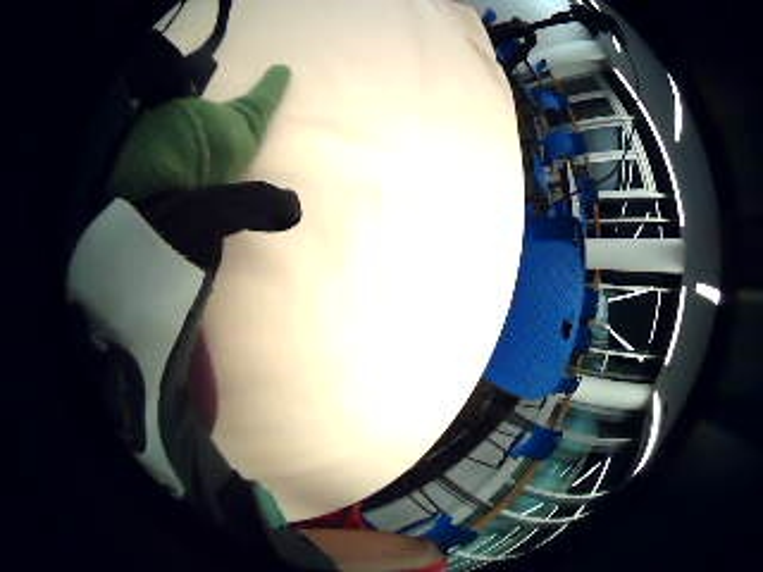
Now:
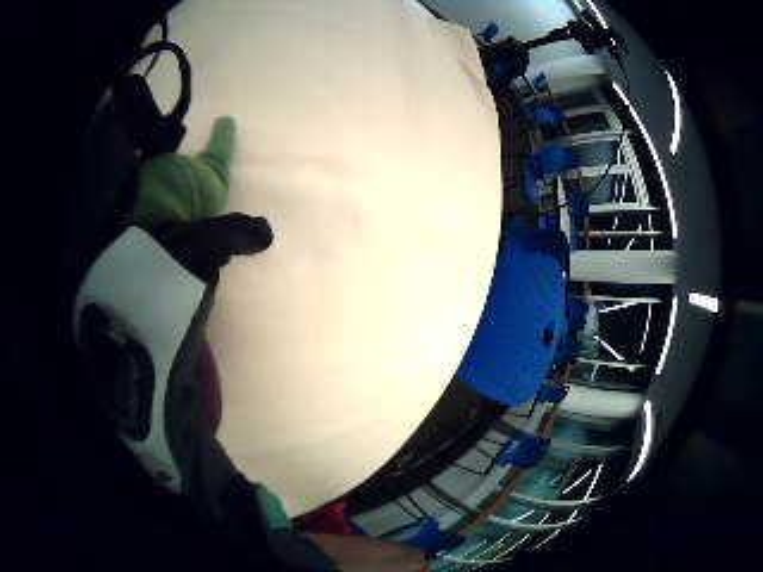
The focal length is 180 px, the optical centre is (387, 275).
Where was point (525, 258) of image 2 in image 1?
[543, 246]
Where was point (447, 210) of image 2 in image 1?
[475, 190]
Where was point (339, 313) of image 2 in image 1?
[359, 316]
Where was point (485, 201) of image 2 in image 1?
[509, 182]
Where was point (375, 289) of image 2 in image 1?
[402, 283]
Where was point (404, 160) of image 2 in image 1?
[426, 130]
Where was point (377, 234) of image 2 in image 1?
[402, 215]
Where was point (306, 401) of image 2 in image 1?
[322, 421]
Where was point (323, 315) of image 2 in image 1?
[338, 320]
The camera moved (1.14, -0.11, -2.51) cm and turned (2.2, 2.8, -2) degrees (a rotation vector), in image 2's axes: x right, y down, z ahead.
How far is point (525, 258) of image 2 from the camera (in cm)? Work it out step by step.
Same point in image 1: (543, 246)
Lens distortion: too large to triangulate
Depth by eye ≈ 41.1 cm
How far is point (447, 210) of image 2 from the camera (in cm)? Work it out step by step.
Same point in image 1: (475, 190)
Lens distortion: too large to triangulate
Depth by eye ≈ 16.1 cm
